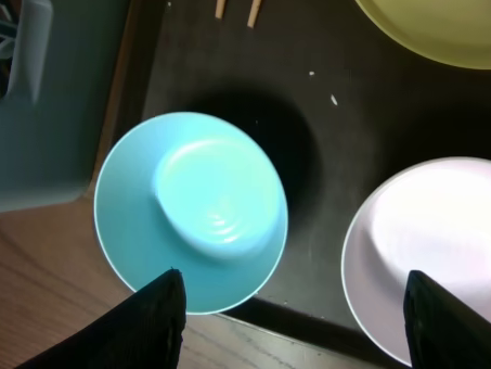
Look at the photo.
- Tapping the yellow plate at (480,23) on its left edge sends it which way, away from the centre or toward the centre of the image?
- away from the centre
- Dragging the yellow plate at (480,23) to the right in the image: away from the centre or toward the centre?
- away from the centre
